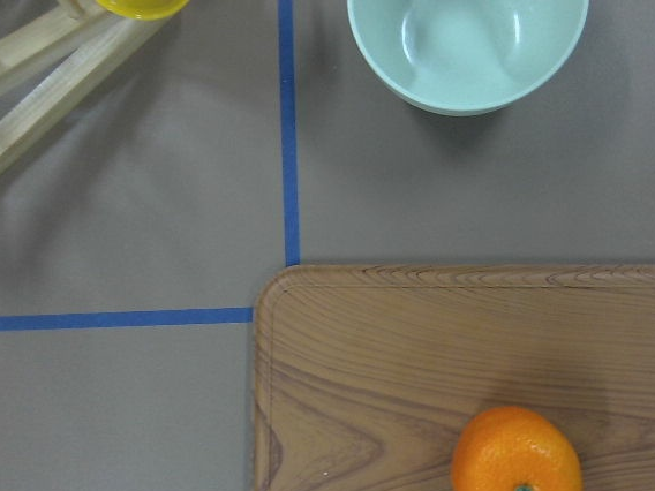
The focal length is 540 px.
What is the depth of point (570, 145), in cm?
34.8
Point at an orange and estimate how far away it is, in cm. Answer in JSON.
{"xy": [516, 471], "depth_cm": 28.5}
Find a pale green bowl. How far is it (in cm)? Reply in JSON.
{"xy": [453, 57], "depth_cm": 35.0}
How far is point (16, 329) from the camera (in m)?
0.366
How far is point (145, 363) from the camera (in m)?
0.360
